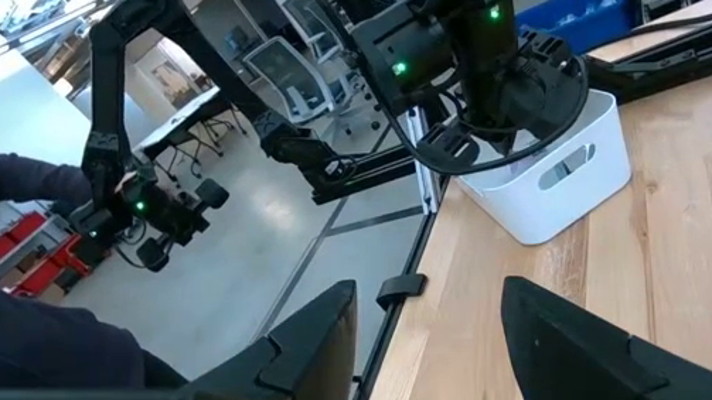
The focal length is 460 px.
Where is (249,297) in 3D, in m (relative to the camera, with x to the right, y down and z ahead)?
(-0.605, 0.565, 2.656)

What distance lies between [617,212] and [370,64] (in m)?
0.249

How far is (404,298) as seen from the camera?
0.476 metres

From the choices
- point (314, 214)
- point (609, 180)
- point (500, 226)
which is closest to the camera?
point (609, 180)

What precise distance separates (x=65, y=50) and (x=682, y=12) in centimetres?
519.1

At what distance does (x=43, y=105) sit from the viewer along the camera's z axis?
4.384 meters

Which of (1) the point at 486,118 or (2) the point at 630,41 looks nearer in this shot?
(1) the point at 486,118

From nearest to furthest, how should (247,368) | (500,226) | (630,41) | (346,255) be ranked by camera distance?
(247,368), (500,226), (630,41), (346,255)

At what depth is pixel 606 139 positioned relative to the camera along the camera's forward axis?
1.227ft

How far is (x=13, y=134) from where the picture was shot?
4233 millimetres

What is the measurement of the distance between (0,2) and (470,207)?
16.947 feet

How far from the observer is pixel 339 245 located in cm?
250.1

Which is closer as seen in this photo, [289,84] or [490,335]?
[490,335]

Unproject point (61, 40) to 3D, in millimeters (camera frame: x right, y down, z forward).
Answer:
(-2756, -1497, 4512)

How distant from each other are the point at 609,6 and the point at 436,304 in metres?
1.925

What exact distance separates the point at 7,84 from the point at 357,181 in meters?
4.753

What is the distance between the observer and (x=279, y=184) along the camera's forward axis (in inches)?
155.26

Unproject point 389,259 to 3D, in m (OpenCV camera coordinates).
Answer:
(0.159, 0.274, 2.086)

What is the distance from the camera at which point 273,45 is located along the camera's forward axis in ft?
11.139

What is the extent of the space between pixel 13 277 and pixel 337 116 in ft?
10.848

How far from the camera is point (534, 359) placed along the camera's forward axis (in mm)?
84

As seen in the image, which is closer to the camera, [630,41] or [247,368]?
[247,368]

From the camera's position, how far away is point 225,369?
6.4 centimetres
